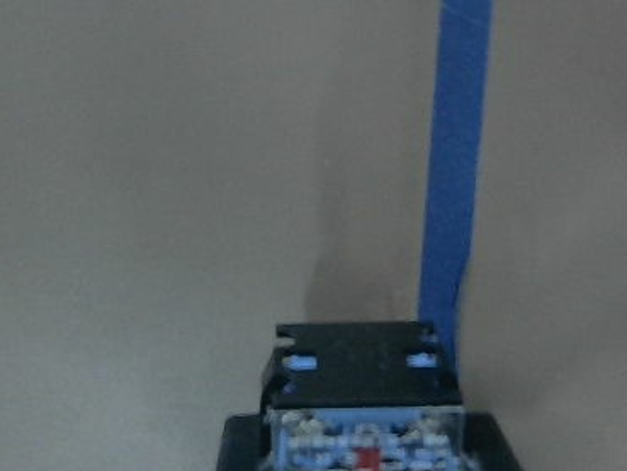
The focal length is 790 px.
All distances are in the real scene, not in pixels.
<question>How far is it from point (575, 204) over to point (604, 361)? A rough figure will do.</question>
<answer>About 3 cm, straight-line.</answer>
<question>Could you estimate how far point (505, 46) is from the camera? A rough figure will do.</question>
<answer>15 cm or so.</answer>
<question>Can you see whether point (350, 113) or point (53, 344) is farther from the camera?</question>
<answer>point (53, 344)</answer>
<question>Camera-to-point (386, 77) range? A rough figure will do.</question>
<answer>Somewhere near 16 cm.</answer>
